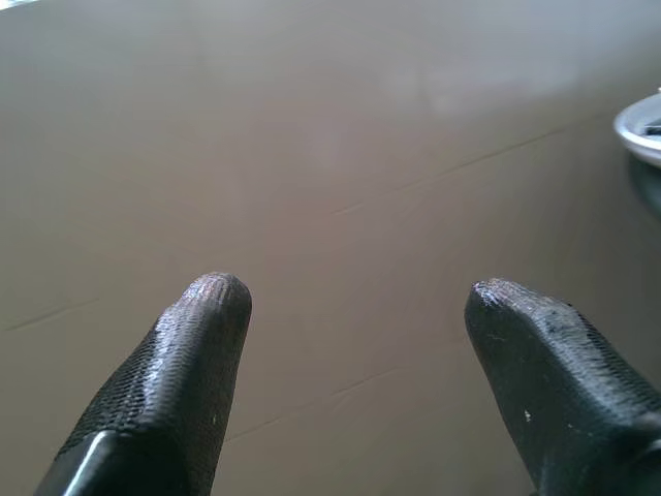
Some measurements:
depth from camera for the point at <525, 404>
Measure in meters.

0.076 meters.

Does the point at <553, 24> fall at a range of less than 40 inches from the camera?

Yes.

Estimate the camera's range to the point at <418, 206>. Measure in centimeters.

46.8 centimeters.

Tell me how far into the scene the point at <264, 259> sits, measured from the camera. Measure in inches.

17.2 inches.

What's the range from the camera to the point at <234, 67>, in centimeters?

35.6 centimeters.

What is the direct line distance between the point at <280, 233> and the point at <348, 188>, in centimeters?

8.4 centimeters.

